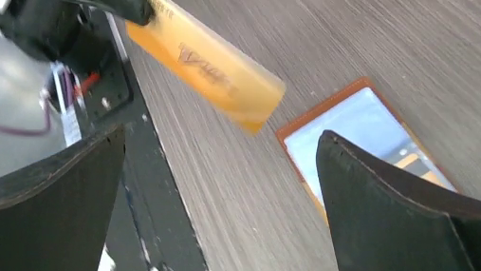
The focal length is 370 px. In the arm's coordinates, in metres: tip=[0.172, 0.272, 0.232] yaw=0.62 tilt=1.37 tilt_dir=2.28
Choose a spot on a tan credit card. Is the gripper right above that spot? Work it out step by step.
Tan credit card: at (231, 81)
Going straight down, the gripper lands at: (324, 215)
Error right in the image ≈ 0.006 m, ignoring height (the point only appears left of the landing spot because of the viewpoint)
Error up in the image ≈ 0.024 m
Image right, in the arm's axes = (cos(yaw), sin(yaw)) = (cos(0.62), sin(0.62)) = (0.814, 0.581)
Image up, in the arm's axes = (-sin(yaw), cos(yaw)) = (-0.581, 0.814)
Move = error right × image right + error up × image up = 0.006 × (0.814, 0.581) + 0.024 × (-0.581, 0.814) = (-0.009, 0.023) m
New position = tip + move = (0.172, 0.272) + (-0.009, 0.023) = (0.163, 0.295) m
Length of the move = √((-0.009)² + 0.023²) = 0.025 m
Lined up (within 0.02 m)? 0.025 ≥ 0.02, so no
